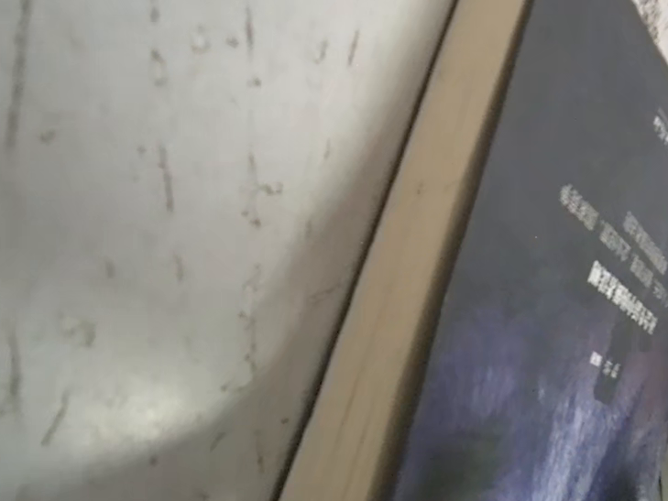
How far into the scene is the point at x=72, y=75, counting from the camera? -> About 7.2 cm.
Tell which is farther away: the point at x=569, y=447 or the point at x=256, y=47. -> The point at x=569, y=447.
Would you say the point at x=156, y=220 sits under 6 cm away from the camera? -> No.
Checking: how far is the point at x=139, y=319 from my camera right now? -> About 8.1 cm.
How far is the point at x=72, y=75 located from the point at x=569, y=447? -> About 11.0 cm.
Camera-to-point at x=301, y=203 range? -> About 9.3 cm.
dist the point at x=139, y=319 to the point at x=301, y=203? -> About 2.7 cm.
Length of the straight line joining the point at x=276, y=470 and the point at x=256, y=47? -> About 6.0 cm.
